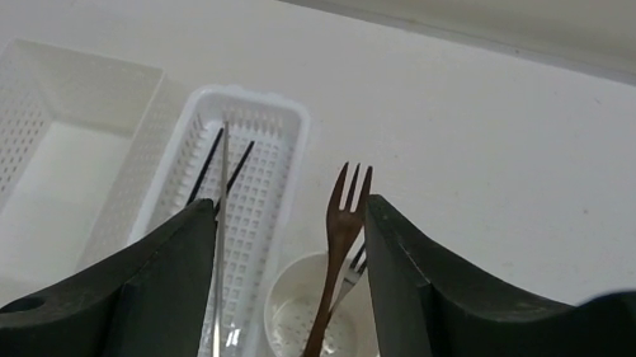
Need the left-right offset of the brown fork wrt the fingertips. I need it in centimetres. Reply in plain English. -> Looks like 2.9 cm to the right.
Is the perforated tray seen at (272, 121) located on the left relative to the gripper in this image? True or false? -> true
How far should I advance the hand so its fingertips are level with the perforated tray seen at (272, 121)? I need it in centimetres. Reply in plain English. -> About 21.8 cm along the axis.
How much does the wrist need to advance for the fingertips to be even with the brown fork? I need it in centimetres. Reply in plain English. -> 7.9 cm.
